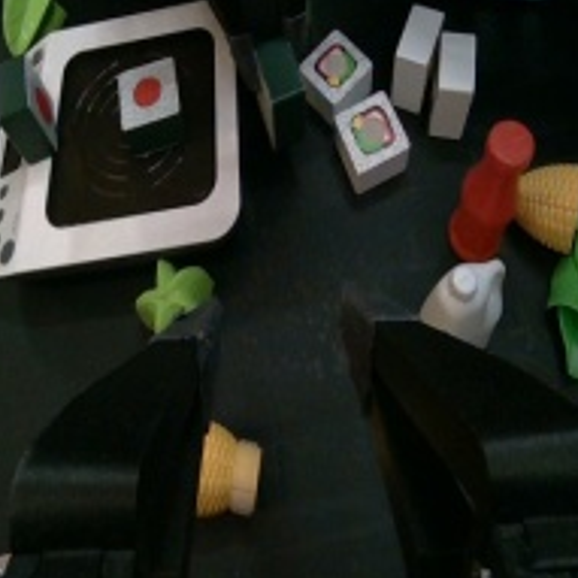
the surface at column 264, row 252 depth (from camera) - 31.7 cm
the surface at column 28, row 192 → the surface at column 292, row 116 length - 18.7 cm
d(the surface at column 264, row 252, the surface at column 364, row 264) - 6.5 cm
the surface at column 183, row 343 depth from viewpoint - 9.7 cm
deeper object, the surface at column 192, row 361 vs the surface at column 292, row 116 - the surface at column 292, row 116
